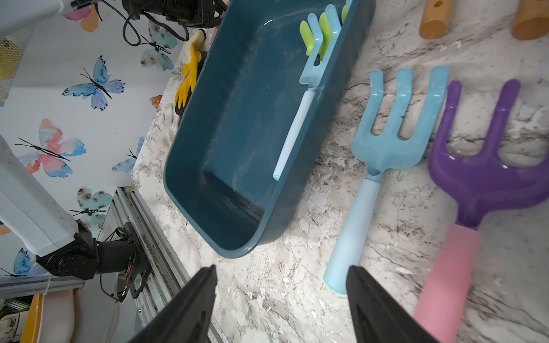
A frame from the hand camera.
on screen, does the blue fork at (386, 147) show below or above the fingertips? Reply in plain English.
In the picture, the blue fork at (386, 147) is above the fingertips.
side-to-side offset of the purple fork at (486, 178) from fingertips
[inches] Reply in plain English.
In the left-right direction, the purple fork at (486, 178) is displaced from the claw by 6.2in right.
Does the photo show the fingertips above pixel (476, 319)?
Yes.
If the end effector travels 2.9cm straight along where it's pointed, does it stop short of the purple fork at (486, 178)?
yes
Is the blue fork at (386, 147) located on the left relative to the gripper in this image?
no
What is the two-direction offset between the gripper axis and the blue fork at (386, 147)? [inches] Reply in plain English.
The in-plane displacement from the gripper axis to the blue fork at (386, 147) amounts to 4.3in right and 0.8in up.
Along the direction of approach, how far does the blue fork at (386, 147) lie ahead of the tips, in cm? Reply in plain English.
Along the gripper's pointing direction, the blue fork at (386, 147) lies ahead of the fingertips by 11.9cm.
